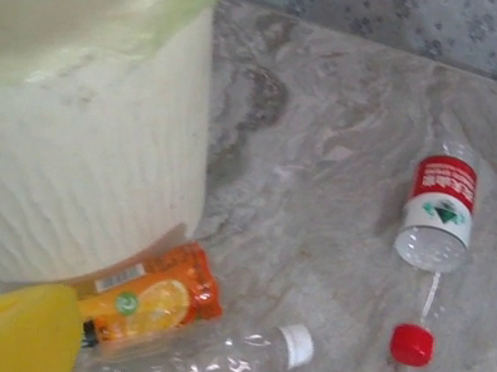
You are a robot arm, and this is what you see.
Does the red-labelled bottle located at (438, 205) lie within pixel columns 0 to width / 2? no
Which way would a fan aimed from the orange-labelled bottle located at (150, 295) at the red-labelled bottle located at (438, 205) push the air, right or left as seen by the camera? right
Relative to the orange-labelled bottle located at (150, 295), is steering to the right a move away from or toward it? away from
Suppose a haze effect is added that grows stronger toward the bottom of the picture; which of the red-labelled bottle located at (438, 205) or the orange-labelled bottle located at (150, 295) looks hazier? the orange-labelled bottle
